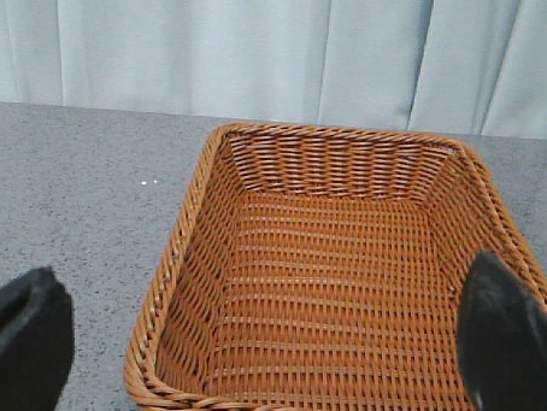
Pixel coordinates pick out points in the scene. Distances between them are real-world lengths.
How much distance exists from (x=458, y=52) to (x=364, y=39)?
0.364 feet

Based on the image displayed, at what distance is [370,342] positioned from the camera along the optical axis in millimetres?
396

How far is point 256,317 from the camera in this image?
0.409m

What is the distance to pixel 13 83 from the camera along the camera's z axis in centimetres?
71.6

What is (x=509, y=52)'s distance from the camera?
2.250 ft

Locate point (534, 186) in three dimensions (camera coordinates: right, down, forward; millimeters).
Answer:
(280, -21, 634)

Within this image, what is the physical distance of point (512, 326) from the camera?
0.288 feet

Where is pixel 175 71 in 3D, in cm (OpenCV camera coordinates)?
(-11.8, -16.1, 71.0)

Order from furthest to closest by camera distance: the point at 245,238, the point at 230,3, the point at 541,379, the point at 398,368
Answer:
the point at 230,3
the point at 245,238
the point at 398,368
the point at 541,379

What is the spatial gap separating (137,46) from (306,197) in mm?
293

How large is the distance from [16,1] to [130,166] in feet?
0.785

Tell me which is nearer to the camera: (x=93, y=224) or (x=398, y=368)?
(x=398, y=368)

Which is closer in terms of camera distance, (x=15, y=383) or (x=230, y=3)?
(x=15, y=383)

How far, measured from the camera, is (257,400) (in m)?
0.348

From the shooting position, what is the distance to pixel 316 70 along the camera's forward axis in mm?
702

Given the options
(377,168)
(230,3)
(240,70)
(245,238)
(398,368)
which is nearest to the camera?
(398,368)

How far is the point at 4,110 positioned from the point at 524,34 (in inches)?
24.31

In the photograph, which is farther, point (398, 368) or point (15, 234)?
point (15, 234)

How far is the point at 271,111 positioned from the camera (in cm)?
73.9

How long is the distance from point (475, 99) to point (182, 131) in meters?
0.357

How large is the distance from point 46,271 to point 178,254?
0.924 feet

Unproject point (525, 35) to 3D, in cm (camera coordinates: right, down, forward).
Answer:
(29.1, -19.6, 67.7)

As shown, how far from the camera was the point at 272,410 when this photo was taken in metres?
0.275
